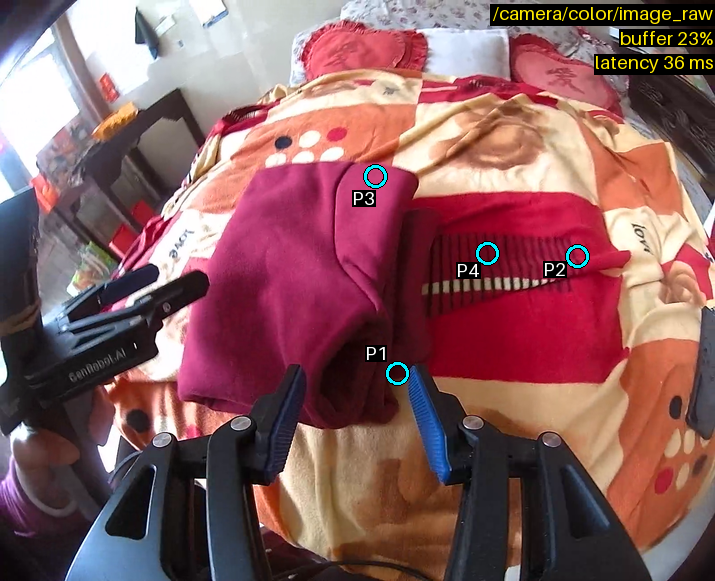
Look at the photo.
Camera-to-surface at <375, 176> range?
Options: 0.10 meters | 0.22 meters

0.22 meters

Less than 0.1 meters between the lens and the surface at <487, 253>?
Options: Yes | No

No

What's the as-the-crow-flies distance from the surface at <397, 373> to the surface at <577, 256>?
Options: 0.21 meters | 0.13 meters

0.21 meters

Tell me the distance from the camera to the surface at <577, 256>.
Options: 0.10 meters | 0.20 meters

0.20 meters

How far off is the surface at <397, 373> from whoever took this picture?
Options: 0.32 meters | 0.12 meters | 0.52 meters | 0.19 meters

0.19 meters

